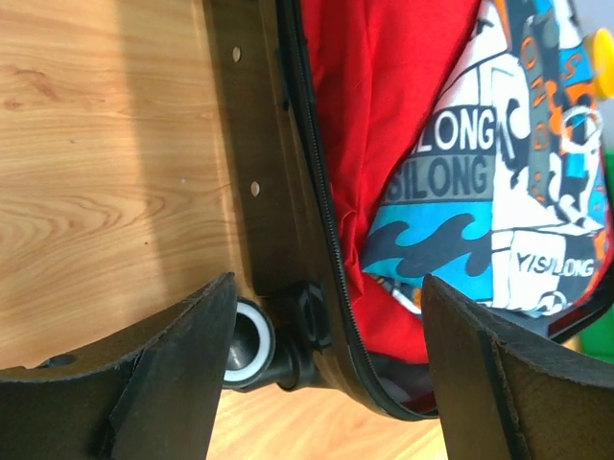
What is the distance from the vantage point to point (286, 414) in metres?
0.310

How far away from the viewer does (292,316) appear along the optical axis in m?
0.249

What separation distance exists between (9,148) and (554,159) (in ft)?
1.096

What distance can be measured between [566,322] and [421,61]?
0.955 ft

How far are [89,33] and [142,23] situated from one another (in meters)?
0.037

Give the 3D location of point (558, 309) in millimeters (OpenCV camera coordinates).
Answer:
(168, 53, 265)

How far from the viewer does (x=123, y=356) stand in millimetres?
78

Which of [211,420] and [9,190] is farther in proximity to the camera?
[9,190]

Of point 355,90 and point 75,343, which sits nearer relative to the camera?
point 355,90

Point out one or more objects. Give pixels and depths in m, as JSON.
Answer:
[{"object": "black-and-white wheel", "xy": [249, 343], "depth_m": 0.249}]

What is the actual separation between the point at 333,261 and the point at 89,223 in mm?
152

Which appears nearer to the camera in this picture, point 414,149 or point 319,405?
point 414,149

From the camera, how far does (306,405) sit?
321 millimetres

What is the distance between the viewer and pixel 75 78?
0.264 meters

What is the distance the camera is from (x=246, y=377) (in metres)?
0.241

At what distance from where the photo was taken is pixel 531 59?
239 mm

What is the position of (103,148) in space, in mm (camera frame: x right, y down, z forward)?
(-128, -51, 267)

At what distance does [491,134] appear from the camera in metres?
0.216
